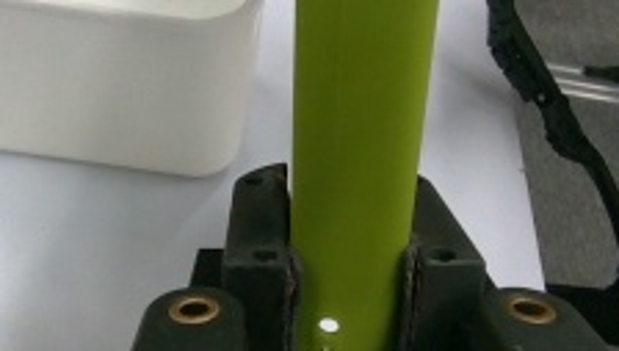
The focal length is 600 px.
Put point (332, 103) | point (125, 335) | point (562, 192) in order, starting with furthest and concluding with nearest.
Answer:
point (562, 192)
point (125, 335)
point (332, 103)

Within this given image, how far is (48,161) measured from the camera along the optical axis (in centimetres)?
27.1

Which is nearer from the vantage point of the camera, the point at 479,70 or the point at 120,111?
the point at 120,111

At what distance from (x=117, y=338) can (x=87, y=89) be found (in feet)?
0.317

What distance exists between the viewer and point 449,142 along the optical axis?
309mm

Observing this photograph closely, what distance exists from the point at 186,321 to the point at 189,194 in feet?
0.670

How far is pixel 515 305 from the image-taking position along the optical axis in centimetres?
7.7

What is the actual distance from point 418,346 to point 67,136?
0.212 m

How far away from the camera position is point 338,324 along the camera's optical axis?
8.6cm

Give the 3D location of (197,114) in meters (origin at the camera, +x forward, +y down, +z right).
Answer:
(0.235, -0.024, -0.044)

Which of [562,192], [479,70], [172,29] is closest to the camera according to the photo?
[172,29]

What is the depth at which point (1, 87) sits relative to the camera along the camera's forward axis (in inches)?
9.09

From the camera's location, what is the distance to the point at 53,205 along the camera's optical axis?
0.843 ft

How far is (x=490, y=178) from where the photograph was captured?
0.298 metres

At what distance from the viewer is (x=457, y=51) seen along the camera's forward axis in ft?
1.164

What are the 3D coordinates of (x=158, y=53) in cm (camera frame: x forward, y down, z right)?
(21.0, -4.3, -5.3)

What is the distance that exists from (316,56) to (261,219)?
2.9cm

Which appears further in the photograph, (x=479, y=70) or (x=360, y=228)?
(x=479, y=70)

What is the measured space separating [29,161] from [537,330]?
0.833ft

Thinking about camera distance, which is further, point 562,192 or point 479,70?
point 562,192

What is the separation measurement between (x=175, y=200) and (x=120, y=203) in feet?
0.080

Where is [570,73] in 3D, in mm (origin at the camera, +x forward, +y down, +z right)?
(1355, -222, 567)

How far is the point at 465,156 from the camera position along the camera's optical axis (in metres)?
0.305
